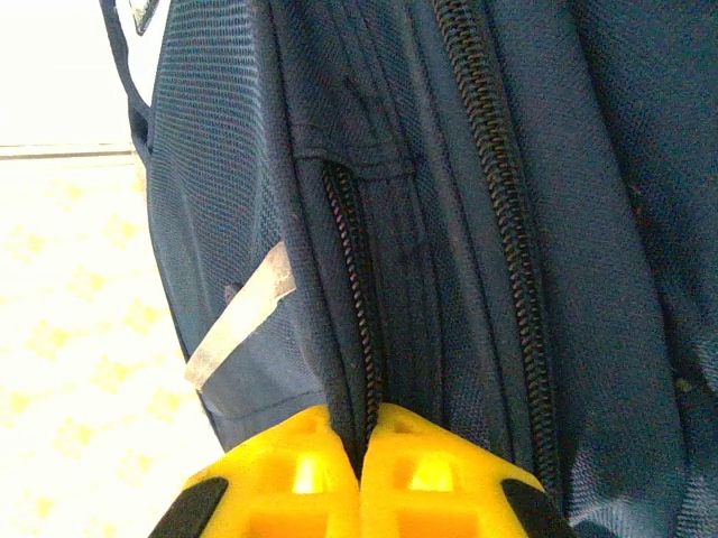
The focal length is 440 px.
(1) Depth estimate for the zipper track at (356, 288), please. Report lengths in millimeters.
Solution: 81 millimeters
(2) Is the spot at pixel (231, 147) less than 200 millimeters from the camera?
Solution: yes
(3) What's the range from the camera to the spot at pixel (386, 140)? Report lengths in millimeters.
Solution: 85 millimeters
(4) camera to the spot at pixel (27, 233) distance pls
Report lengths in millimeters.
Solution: 626 millimeters
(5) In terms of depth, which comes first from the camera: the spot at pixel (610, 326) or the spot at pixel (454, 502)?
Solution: the spot at pixel (454, 502)
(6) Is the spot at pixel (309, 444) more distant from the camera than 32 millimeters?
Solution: yes
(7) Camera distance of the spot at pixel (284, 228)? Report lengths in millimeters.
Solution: 78 millimeters
